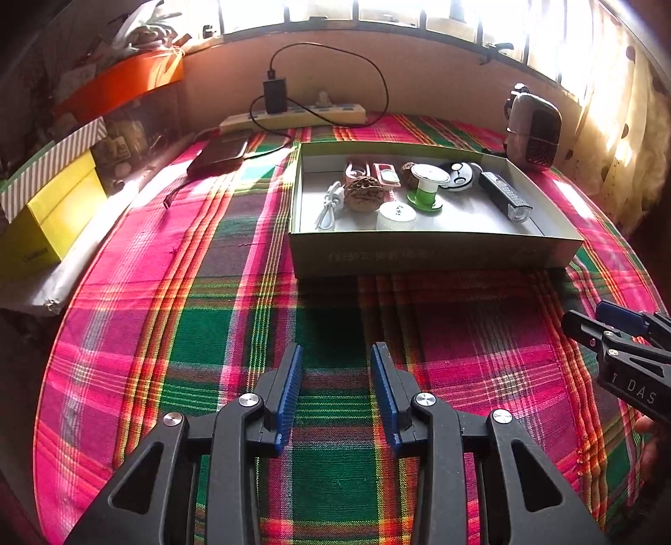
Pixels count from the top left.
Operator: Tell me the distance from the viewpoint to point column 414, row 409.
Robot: Approximately 75 millimetres.
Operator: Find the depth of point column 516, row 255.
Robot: That's 151 millimetres.
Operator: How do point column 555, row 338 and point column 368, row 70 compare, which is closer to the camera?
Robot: Point column 555, row 338, it seems.
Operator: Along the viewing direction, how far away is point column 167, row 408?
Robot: 105 millimetres.
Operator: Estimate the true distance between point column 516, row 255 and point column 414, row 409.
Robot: 142 millimetres or so.
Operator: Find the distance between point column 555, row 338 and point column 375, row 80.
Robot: 545 millimetres or so.
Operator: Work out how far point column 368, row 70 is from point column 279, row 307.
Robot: Just about 524 millimetres.
